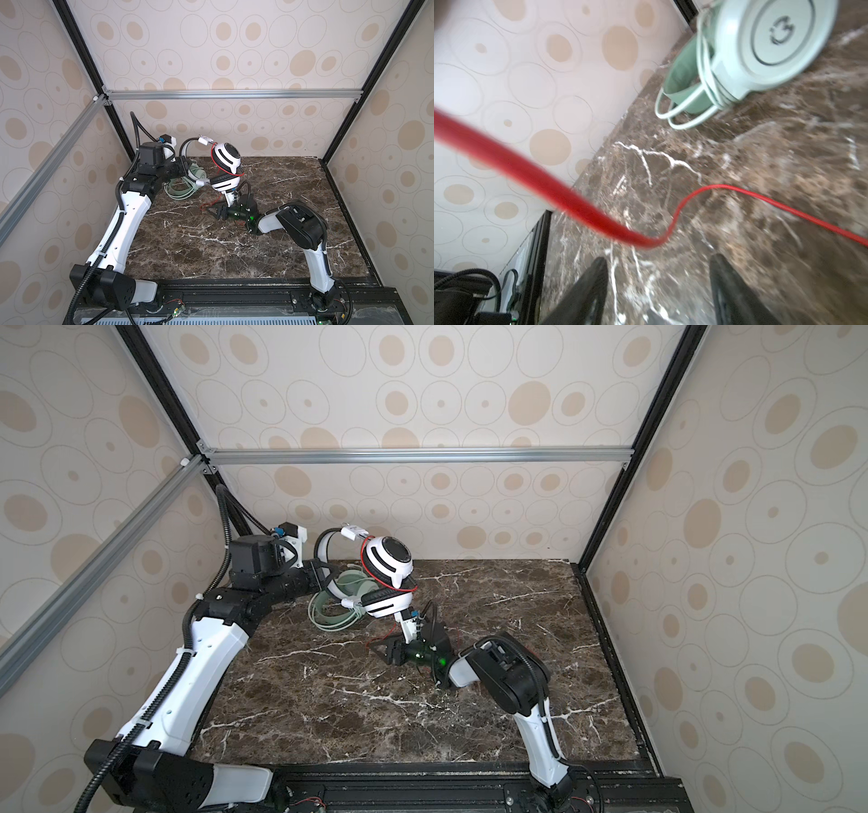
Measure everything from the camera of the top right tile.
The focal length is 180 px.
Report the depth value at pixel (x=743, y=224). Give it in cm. Roughly 15.1 centimeters from the viewpoint.
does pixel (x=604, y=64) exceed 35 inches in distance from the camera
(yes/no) No.
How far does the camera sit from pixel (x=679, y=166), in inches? About 9.7 inches from the camera.
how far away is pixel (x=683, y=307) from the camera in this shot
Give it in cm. Close to 15.4 centimeters.
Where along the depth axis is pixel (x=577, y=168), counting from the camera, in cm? 60.1 centimeters.
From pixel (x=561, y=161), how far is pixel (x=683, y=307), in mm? approx 532 millimeters
